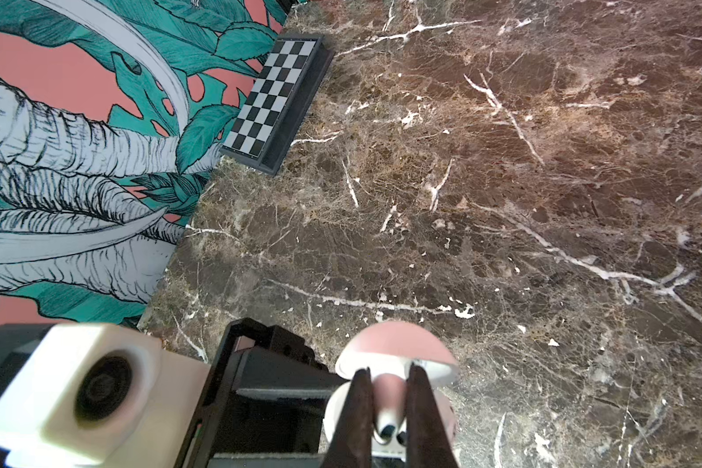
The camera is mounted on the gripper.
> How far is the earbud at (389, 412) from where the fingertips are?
8 millimeters.
